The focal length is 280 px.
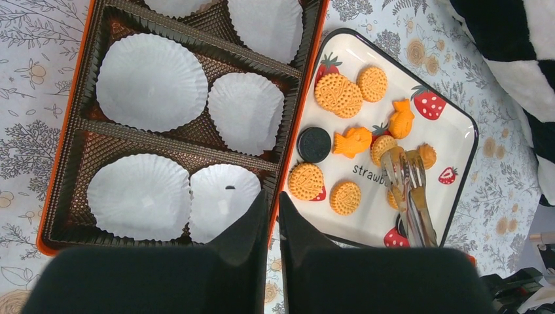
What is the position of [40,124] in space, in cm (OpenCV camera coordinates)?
(-21.7, -3.2, 25.3)

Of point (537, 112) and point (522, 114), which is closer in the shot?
point (537, 112)

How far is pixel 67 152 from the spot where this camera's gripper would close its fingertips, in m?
0.188

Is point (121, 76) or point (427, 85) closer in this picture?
point (121, 76)

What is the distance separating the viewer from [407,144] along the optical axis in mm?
444

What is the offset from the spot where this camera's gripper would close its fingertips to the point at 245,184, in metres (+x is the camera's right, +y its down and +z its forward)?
(-0.038, 0.010, 0.185)

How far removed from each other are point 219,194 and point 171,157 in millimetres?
68

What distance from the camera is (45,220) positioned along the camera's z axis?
218 millimetres

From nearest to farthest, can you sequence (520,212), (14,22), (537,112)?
(14,22) → (537,112) → (520,212)

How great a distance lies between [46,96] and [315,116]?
0.283m

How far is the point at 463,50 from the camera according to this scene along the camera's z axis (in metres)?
0.476

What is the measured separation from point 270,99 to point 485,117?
0.445m

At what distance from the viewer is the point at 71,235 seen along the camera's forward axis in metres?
0.246

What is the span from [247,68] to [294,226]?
0.246 meters

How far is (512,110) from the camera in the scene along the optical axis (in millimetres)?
556

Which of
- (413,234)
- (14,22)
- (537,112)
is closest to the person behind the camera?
(14,22)

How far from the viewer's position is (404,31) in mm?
418

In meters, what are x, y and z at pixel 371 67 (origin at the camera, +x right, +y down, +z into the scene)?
(0.127, -0.127, 0.383)

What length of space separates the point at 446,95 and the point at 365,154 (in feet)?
0.637

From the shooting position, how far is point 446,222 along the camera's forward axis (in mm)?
489

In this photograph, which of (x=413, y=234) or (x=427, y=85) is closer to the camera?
(x=413, y=234)

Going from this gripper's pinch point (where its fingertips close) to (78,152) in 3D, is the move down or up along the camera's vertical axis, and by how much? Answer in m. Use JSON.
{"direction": "up", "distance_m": 0.026}

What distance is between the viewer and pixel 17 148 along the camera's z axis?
24.8cm

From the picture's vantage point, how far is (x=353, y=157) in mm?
386

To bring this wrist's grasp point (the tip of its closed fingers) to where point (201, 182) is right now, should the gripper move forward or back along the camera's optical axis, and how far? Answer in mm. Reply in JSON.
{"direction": "forward", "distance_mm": 162}

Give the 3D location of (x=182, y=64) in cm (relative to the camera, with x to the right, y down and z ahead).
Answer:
(-9.9, -9.8, 28.6)

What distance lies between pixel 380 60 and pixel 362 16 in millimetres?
64
